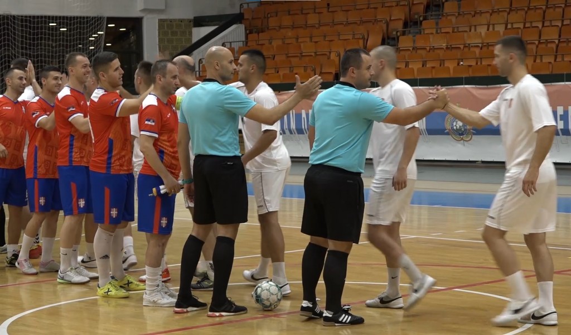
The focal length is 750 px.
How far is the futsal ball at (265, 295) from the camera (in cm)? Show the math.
Opposite edges: (251, 295), (282, 295)
Actual size ≈ 24.4 cm
Apparent size = 282 − 251 = 31 px
Depth = focal length × actual size ÷ apparent size = 750 × 24.4 ÷ 31 = 590.3 cm
